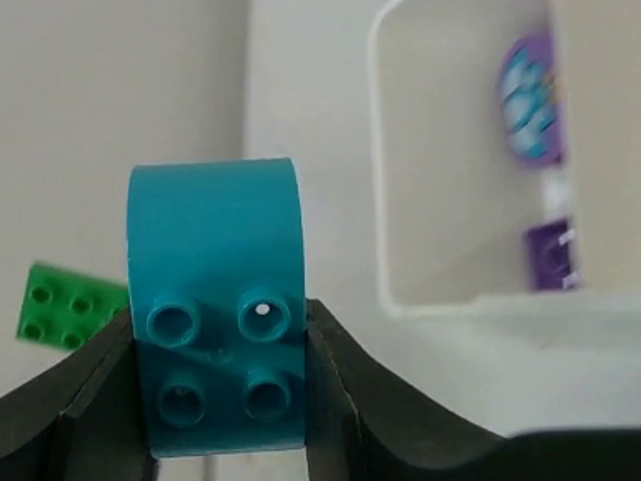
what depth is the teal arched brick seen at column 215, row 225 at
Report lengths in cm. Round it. About 12 cm.
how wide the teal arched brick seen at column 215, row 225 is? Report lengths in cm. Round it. About 3 cm.
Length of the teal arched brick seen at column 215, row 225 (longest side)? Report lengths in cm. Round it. About 6 cm.
